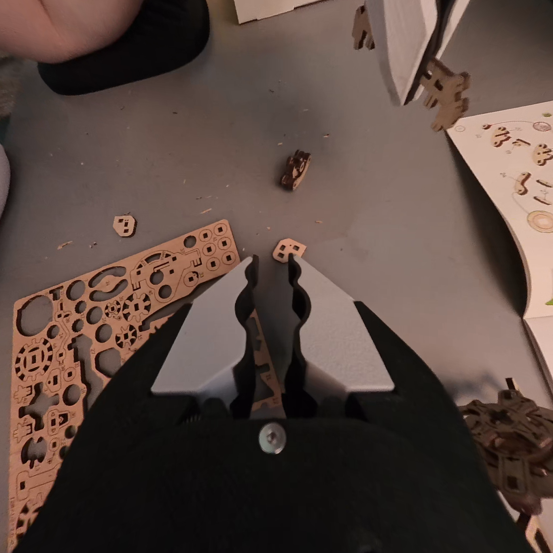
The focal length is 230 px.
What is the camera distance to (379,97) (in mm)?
191

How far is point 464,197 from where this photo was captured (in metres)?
0.16

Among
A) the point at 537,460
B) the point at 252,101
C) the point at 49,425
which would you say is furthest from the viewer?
the point at 252,101

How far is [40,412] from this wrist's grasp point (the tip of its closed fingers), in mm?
192

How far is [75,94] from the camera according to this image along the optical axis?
0.24 metres

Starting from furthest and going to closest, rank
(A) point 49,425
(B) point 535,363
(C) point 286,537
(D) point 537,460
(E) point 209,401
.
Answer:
(A) point 49,425 > (B) point 535,363 > (D) point 537,460 > (E) point 209,401 > (C) point 286,537

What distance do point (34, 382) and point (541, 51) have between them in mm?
451

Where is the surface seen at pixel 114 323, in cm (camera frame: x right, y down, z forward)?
(-11.6, 3.4, 16.6)

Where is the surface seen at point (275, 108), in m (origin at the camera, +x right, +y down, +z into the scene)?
(-0.001, -0.147, 0.203)

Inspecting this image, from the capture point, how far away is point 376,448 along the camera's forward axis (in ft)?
0.16

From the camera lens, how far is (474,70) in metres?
0.18

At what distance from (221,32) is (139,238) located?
233mm

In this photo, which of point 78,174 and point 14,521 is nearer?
point 14,521

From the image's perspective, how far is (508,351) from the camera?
5.21 inches

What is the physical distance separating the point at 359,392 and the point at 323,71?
0.26 meters

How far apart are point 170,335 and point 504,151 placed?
0.23 meters

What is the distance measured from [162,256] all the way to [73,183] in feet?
0.41

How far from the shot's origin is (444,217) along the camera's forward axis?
0.16m

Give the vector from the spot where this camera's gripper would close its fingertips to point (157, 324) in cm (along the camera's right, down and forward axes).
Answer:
(-8.1, 4.7, 0.8)

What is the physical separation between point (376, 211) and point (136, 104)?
0.819 feet

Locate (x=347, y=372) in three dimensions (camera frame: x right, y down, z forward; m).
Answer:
(0.021, 0.028, 0.068)

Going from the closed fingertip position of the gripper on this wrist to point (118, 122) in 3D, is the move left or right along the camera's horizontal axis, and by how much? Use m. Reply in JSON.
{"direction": "left", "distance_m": 0.151}

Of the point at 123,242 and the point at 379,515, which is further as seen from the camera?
the point at 123,242

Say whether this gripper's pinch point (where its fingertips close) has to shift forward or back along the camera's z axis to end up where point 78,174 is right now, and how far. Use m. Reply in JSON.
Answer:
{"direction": "forward", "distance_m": 0.060}

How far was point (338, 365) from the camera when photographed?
69 mm

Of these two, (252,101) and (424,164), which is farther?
(252,101)

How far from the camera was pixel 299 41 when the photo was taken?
0.722 ft
